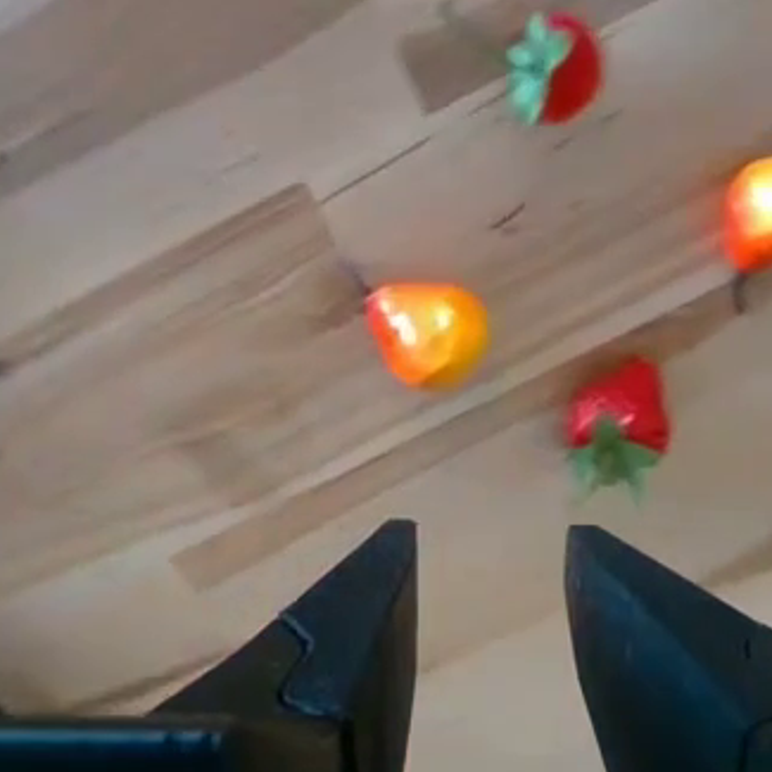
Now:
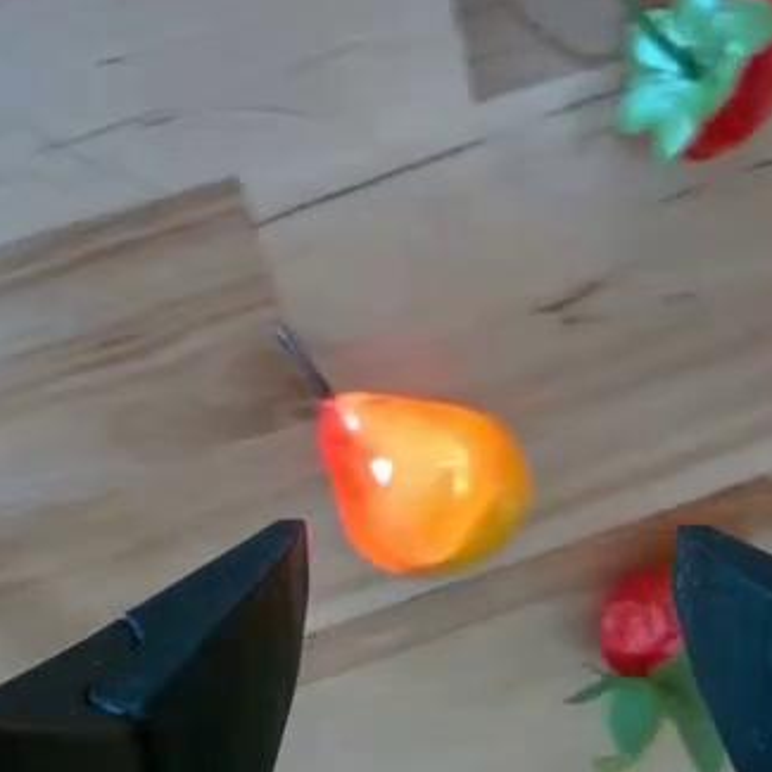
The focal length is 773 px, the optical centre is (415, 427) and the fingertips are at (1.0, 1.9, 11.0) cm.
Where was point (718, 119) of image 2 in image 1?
[550, 100]
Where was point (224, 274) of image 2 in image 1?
[303, 235]
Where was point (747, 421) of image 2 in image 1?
[642, 279]
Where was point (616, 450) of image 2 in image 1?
[558, 308]
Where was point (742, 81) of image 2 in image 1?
[554, 78]
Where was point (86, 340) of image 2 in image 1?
[233, 286]
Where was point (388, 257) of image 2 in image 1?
[393, 210]
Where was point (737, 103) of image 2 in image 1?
[563, 88]
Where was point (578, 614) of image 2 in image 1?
[557, 422]
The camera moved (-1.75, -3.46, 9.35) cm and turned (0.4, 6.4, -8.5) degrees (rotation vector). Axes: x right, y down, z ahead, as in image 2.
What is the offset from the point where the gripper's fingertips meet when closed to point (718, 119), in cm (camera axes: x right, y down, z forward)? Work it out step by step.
In image 1: (550, 100)
Lens distortion: small
Without the rotation = (550, 100) rotated by (-0.4, -6.4, 8.5) degrees = (508, 128)
Parallax in x = 508 - 718 = -210 px
Pixels from centre = 508 - 415 = 93 px
Depth = (focal length · move right - pixels from centre · move ahead) / parallax = (773 · (-1.75) - 93 · 9.35) / (-210) = (-1352.75 - 869.55) / (-210) = -2222.3 / (-210) = 10.6 cm
Right of the camera = (x - centre x) · depth / focal length = (718 - 415) · 10.6 / 773 = 4.2 cm
Down from the camera = (y - centre y) · depth / focal length = (119 - 427) · 10.6 / 773 = -4.2 cm
Offset = (right, down, depth) - fingertips = (4.2, -4.2, 10.6) - (1.0, 1.9, 11.0) = (3.2, -6.1, -0.4) cm
If I closed now, would that point be between the fingertips? no
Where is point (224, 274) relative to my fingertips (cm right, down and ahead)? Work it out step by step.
In image 1: (303, 235)
Lens distortion: small
Without the rotation = (303, 235) rotated by (-0.4, -6.4, 8.5) degrees = (244, 216)
Parallax in y = 216 - 274 = -58 px
Pixels from centre = 216 - 427 = -211 px
Depth = (focal length · move down - pixels from centre · move ahead) / parallax = (773 · (-3.46) - (-211) · 9.35) / (-58) = (-2674.58 - (-1972.85)) / (-58) = -701.73 / (-58) = 12.1 cm
Right of the camera = (x - centre x) · depth / focal length = (224 - 415) · 12.1 / 773 = -3.0 cm
Down from the camera = (y - centre y) · depth / focal length = (274 - 427) · 12.1 / 773 = -2.4 cm
Offset = (right, down, depth) - fingertips = (-3.0, -2.4, 12.1) - (1.0, 1.9, 11.0) = (-4.0, -4.3, 1.1) cm
If I closed now, would that point be between the fingertips? no
